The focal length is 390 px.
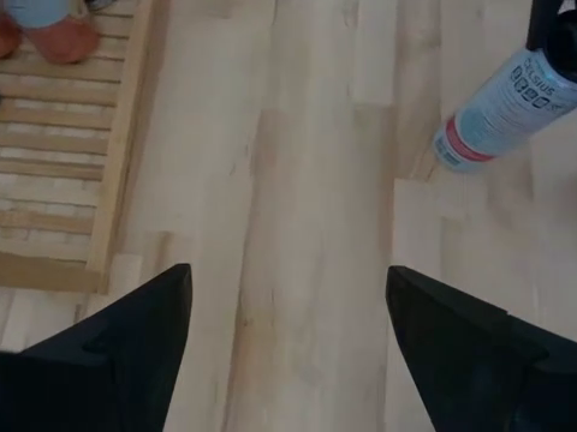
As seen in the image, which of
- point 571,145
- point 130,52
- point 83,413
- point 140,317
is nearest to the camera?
point 83,413

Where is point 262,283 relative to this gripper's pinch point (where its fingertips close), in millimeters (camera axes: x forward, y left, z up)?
(249, 27, -43)

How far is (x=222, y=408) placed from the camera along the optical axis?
1.083 feet

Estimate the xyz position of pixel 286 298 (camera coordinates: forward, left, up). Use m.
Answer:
(0.358, 0.002, -0.076)

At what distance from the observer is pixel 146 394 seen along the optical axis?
7.0 centimetres

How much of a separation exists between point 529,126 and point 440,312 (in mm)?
278

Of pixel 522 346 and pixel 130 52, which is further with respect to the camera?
pixel 130 52

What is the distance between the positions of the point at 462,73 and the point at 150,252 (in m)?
0.374

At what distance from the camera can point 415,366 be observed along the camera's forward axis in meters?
0.094

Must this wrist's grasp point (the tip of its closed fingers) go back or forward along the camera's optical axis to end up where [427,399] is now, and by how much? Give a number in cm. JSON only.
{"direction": "back", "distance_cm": 2.0}

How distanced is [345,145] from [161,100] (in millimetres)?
194

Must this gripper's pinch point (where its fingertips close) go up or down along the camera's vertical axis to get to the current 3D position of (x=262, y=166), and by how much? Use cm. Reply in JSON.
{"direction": "up", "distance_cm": 7.0}

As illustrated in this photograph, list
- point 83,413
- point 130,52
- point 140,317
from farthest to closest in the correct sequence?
point 130,52 → point 140,317 → point 83,413

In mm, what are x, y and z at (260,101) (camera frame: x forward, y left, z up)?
(403, 30, 119)

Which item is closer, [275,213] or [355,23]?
[275,213]

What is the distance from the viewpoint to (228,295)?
1.161 feet

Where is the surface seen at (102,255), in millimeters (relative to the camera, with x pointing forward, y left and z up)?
(337, 166, -35)

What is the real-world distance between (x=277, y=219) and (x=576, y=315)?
29.4cm

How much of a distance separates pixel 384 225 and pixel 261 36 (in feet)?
0.789

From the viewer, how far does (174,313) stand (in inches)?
3.35

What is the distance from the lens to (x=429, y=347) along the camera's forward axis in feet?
0.289

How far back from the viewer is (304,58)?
0.420 meters

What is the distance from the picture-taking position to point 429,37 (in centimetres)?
43.8

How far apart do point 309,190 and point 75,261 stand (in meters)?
0.231

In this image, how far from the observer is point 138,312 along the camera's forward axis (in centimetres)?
7.1

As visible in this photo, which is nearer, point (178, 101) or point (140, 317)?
point (140, 317)

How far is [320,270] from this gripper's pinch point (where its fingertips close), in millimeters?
260
